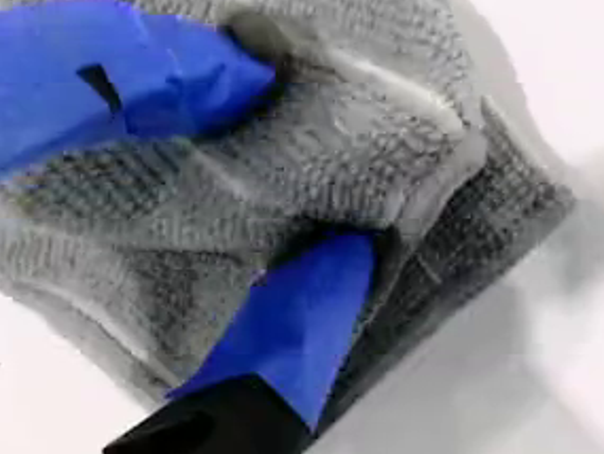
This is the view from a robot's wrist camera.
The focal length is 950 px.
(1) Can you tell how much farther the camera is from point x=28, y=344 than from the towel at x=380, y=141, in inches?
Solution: about 2.5 inches
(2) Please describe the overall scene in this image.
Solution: Two blue gripper fingers with black parts extend into view over a folded, textured grey cloth. The cloth rests on a plain white surface, with soft shadows to its right.
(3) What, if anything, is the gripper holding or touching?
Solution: The gripper's fingers appear to be touching a folded grey textured cloth.
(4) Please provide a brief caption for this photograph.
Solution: Blue-tipped gripper on grey fabric
